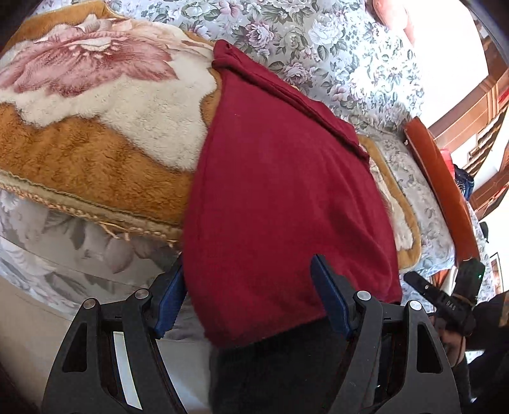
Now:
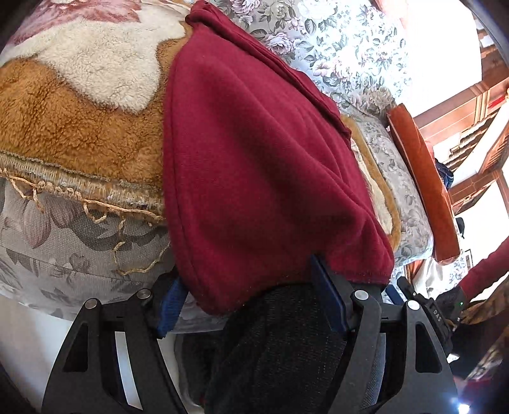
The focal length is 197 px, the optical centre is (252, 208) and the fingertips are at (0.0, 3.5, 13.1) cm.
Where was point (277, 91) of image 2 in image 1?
[299, 134]
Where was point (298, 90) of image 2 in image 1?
[318, 124]
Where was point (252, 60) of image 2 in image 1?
[275, 101]
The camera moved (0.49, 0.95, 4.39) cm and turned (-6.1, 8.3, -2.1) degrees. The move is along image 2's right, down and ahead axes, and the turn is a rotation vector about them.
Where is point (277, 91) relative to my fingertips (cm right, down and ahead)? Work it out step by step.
Match in image 1: (299, 134)
Lens distortion: too large to triangulate
Depth by eye ~ 18.5 cm
Right of the camera ~ 2.8 cm
Down from the camera ~ -12.7 cm
Offset = (right, down, depth) - fingertips = (2.8, -12.7, 18.5) - (0.0, 3.5, 13.1) = (2.8, -16.2, 5.4) cm
Between the fingers? no
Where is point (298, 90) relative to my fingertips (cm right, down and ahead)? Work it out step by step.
Match in image 1: (318, 124)
Lens distortion: too large to triangulate
Depth by eye ~ 26.5 cm
Right of the camera ~ 7.3 cm
Down from the camera ~ -18.6 cm
Offset = (right, down, depth) - fingertips = (7.3, -18.6, 26.5) - (0.0, 3.5, 13.1) = (7.3, -22.1, 13.4) cm
Between the fingers? no
